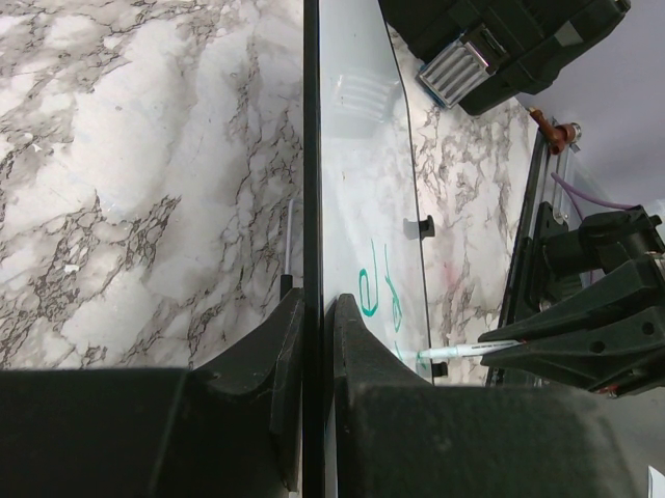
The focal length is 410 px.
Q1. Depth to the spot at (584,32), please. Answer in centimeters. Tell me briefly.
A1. The depth is 46.4 centimeters.

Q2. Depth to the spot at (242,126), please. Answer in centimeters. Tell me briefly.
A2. The depth is 36.9 centimeters.

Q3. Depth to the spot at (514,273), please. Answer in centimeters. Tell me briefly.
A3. The depth is 55.7 centimeters.

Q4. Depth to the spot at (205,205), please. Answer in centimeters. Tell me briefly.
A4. The depth is 32.7 centimeters.

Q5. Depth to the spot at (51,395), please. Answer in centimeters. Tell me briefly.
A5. The depth is 3.6 centimeters.

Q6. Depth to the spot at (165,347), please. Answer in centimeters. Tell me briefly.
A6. The depth is 28.2 centimeters.

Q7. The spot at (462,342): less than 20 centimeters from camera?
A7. no

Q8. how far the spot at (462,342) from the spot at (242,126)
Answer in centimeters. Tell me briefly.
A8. 32.8 centimeters

